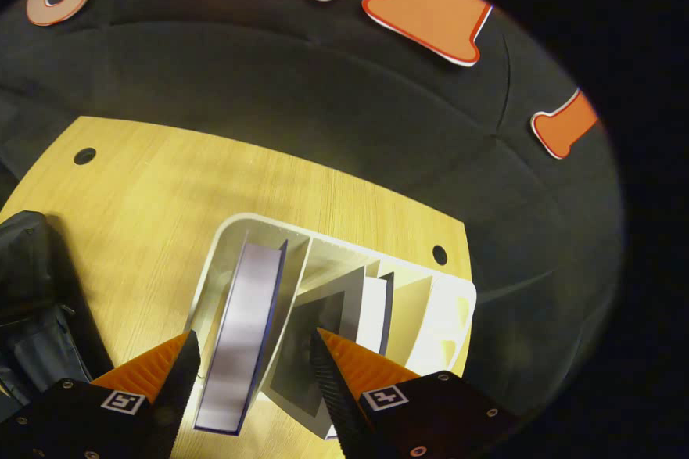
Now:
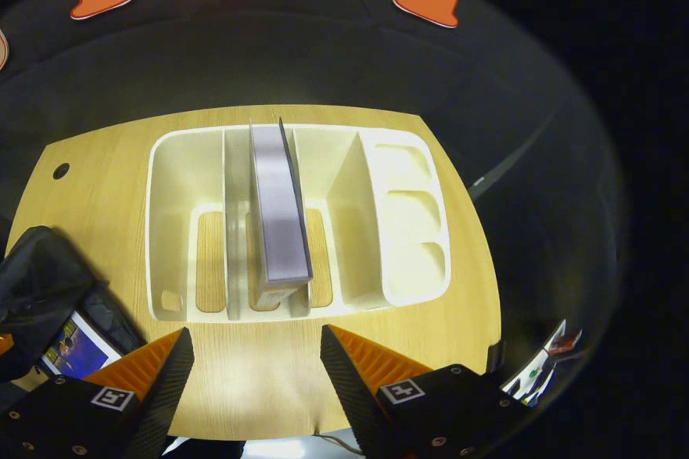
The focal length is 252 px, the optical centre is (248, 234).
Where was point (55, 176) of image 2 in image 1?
[77, 158]
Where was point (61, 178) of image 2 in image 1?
[83, 164]
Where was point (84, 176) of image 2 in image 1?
[109, 173]
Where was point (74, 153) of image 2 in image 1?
[106, 141]
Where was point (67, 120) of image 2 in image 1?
[114, 100]
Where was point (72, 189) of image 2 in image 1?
[92, 182]
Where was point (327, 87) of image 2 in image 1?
[400, 173]
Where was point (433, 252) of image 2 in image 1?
hidden
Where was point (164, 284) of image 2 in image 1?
hidden
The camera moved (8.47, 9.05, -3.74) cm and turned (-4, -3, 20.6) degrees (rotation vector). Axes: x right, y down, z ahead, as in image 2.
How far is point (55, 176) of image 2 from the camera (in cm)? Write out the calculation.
Match in image 1: (77, 158)
Lens distortion: too large to triangulate
Depth by eye ≈ 48.8 cm
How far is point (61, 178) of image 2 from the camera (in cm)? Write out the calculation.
Match in image 1: (83, 164)
Lens distortion: too large to triangulate
Depth by eye ≈ 48.1 cm
